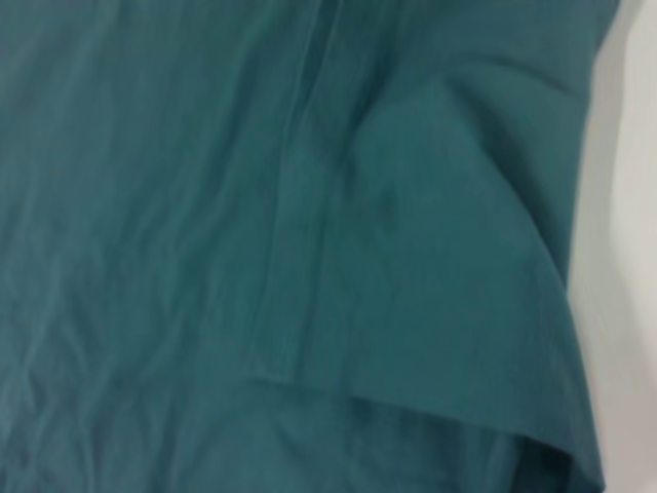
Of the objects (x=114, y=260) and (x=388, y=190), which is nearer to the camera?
(x=388, y=190)

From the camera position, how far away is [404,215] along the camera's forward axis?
0.22 meters

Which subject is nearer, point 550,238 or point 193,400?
point 550,238

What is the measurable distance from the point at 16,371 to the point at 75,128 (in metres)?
0.11

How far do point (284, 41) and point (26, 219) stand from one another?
0.486ft

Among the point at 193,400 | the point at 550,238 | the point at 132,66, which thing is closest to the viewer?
the point at 550,238

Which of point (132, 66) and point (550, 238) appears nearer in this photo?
point (550, 238)

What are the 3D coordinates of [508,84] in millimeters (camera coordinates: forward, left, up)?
(218, -61, 57)

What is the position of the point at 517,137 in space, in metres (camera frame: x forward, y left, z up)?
(0.214, -0.063, 0.038)

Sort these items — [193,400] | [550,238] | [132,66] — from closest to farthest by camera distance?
[550,238], [193,400], [132,66]

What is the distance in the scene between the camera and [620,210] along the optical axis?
8.03 inches

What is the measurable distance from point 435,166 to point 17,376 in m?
0.21

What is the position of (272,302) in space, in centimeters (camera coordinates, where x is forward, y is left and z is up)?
(24.0, 2.4, -2.1)

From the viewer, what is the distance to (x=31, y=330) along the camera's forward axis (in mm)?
282

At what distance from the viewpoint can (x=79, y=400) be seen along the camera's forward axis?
0.27 metres

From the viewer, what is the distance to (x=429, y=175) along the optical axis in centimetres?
22.1

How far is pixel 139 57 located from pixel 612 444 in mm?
249

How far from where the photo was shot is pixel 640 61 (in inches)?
8.26

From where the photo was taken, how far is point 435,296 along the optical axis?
8.40 inches

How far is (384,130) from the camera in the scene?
0.769 ft

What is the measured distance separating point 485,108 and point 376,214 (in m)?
0.05

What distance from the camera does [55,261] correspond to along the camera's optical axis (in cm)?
28.4

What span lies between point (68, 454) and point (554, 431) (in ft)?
0.64
